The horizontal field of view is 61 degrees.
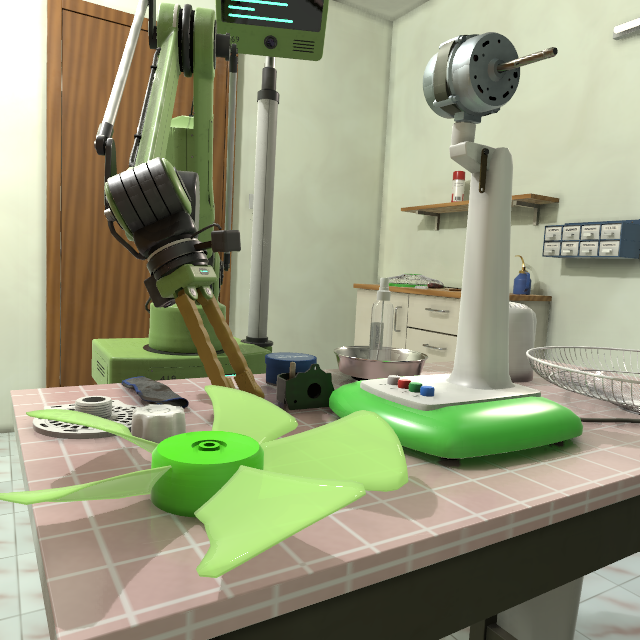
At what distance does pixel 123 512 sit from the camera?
0.36 m

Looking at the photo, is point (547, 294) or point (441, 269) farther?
point (441, 269)

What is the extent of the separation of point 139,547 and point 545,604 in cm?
108.3

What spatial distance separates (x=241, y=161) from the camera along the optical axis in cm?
308.4

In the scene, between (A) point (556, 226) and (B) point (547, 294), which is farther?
(B) point (547, 294)

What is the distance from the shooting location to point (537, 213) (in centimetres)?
255.8

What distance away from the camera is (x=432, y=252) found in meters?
3.20

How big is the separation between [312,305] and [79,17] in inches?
76.36

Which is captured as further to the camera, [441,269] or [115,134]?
[441,269]

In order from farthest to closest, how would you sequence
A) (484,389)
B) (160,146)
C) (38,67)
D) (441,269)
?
(441,269) → (38,67) → (160,146) → (484,389)

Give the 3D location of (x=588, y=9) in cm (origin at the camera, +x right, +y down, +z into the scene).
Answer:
(117.3, -135.7, 235.1)

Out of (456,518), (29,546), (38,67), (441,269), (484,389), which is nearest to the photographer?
(456,518)

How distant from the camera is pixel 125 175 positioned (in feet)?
1.98

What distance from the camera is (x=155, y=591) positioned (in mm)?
278

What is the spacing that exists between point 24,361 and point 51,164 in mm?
958

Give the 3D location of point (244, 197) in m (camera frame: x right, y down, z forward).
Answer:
(-0.437, -0.710, 3.116)

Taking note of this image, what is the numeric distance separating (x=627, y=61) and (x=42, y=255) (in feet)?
9.01

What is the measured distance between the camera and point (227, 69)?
2.94 m

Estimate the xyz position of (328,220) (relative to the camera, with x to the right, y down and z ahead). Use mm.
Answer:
(54, -633, 3420)

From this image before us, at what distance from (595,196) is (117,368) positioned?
2108mm

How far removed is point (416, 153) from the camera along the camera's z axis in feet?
10.89

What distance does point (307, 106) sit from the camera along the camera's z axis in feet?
10.70

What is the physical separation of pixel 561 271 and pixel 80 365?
2.38 metres
